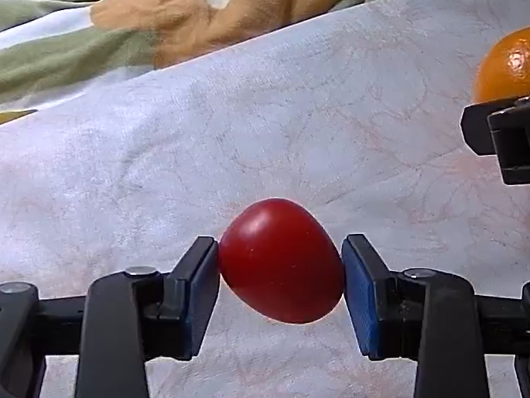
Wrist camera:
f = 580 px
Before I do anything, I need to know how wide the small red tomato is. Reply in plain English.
About 1.3 inches.
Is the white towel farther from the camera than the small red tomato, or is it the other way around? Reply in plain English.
The white towel lies farther out.
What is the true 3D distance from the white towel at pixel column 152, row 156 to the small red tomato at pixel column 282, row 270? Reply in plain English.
approx 5.8 inches
